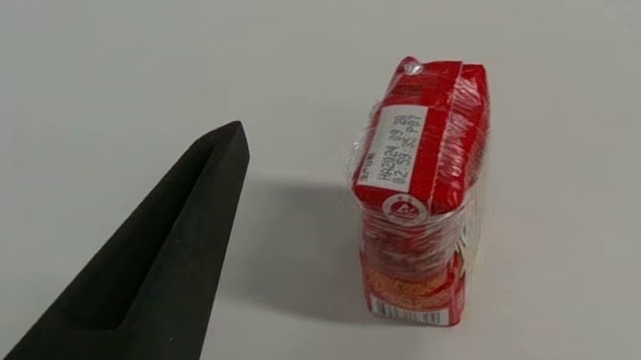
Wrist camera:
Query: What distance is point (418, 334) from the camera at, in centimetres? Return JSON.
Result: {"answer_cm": 20.9}
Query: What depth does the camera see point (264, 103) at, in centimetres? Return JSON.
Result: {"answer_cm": 27.9}
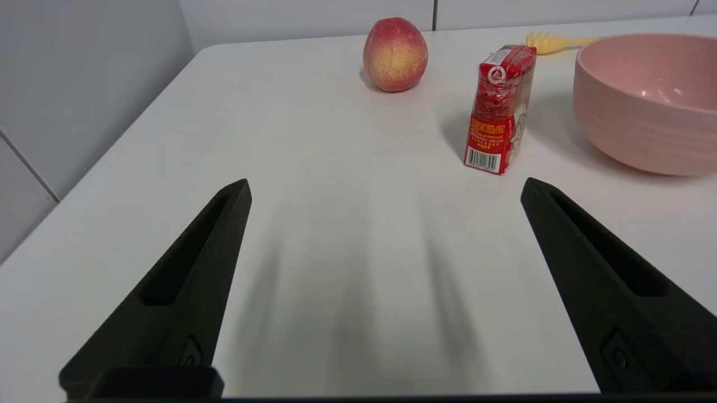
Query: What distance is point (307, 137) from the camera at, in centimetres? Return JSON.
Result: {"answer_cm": 35.0}
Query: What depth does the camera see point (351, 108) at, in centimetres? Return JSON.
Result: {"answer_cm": 39.2}
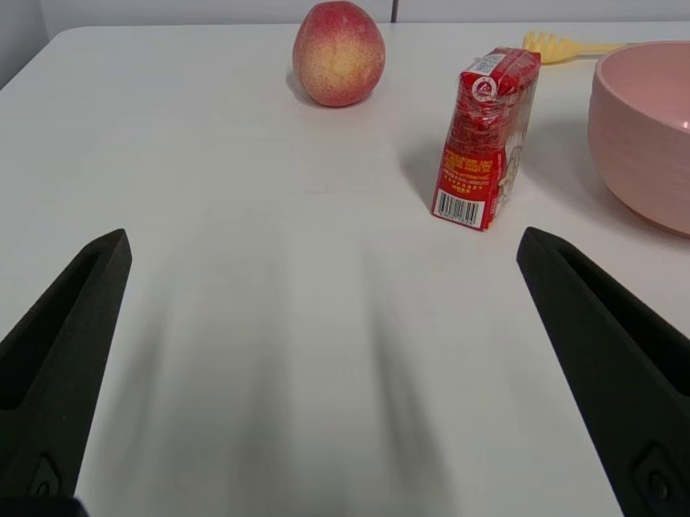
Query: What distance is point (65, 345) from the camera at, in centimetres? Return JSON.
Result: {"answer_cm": 7.8}
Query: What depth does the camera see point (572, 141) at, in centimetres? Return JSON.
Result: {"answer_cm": 39.3}
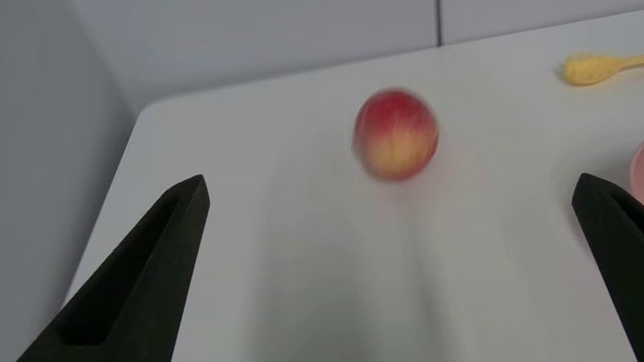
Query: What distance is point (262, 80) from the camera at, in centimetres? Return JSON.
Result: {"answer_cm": 60.1}
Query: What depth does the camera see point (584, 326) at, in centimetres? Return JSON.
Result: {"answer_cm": 29.4}
